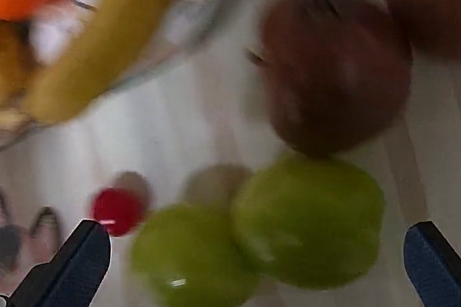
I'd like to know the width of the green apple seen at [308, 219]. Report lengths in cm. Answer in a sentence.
The width of the green apple seen at [308, 219] is 6.3 centimeters.
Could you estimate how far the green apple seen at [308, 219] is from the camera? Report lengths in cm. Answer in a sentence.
The camera is separated from the green apple seen at [308, 219] by 14.6 centimeters.
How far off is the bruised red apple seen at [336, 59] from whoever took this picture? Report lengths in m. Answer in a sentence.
In camera coordinates, the bruised red apple seen at [336, 59] has a depth of 0.133 meters.
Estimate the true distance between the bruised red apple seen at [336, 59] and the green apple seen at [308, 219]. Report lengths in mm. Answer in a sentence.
The estimated distance from the green apple seen at [308, 219] to the bruised red apple seen at [336, 59] is 62 millimeters.
